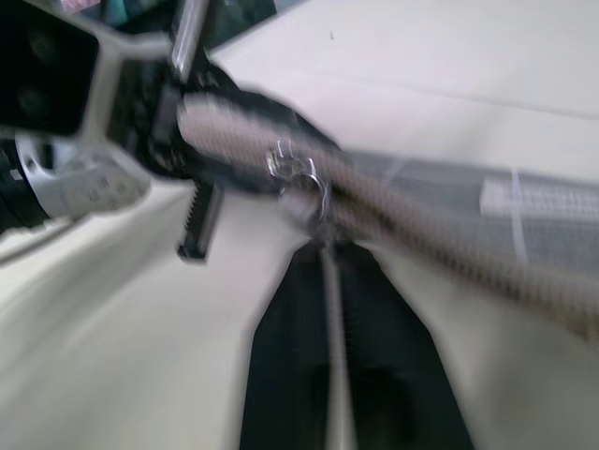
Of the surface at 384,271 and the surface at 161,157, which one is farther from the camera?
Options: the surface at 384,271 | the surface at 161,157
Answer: the surface at 161,157
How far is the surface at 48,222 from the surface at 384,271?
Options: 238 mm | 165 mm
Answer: 238 mm
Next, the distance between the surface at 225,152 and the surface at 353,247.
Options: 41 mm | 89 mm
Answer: 41 mm
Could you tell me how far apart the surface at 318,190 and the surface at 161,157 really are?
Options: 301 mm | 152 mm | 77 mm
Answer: 77 mm
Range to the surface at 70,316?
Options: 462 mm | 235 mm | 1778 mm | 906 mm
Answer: 235 mm
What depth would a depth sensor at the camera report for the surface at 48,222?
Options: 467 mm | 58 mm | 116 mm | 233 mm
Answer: 233 mm
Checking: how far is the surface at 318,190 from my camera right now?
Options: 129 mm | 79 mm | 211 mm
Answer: 79 mm
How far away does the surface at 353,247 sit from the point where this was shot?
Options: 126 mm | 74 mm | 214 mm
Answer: 74 mm
